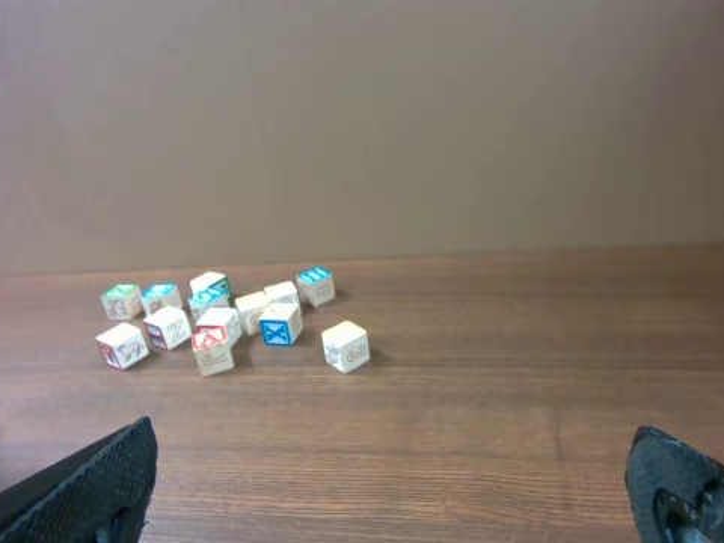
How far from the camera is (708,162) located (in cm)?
52.5

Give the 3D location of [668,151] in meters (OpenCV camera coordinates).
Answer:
(0.347, -0.135, 0.527)

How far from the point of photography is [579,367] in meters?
0.389

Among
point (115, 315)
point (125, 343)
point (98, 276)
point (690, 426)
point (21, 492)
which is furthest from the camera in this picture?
point (98, 276)

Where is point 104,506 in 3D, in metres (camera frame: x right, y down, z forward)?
(-0.042, 0.038, 0.082)

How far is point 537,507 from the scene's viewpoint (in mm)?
280

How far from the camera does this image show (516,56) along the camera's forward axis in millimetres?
509

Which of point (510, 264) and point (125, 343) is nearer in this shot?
point (125, 343)

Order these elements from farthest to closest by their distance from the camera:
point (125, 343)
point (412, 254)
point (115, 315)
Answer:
point (412, 254) → point (115, 315) → point (125, 343)

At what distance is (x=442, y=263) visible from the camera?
0.601 metres

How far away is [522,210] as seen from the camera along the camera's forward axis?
0.585 m

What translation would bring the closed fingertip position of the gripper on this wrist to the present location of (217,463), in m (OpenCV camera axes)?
(-0.105, 0.099, 0.251)

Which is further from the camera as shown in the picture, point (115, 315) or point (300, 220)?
point (300, 220)

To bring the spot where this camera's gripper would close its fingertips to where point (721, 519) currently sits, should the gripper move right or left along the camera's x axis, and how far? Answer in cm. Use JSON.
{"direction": "right", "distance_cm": 4.5}

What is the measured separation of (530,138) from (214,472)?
0.459 m

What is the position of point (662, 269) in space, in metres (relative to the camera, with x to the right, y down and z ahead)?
(0.335, -0.002, 0.521)

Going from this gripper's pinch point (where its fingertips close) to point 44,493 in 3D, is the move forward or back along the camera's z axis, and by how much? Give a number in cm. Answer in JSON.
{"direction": "back", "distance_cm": 2.6}

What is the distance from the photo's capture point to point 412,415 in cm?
36.4

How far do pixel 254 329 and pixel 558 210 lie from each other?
0.379m

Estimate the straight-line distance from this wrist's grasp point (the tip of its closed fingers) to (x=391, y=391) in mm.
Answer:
304

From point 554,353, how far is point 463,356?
3.02 inches

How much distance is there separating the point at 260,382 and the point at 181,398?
2.55 inches

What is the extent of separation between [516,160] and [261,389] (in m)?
0.377

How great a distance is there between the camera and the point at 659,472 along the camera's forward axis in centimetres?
8.1

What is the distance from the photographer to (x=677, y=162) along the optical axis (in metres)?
0.530

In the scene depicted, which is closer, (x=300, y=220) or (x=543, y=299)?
(x=543, y=299)

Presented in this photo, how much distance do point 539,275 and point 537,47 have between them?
0.244 metres
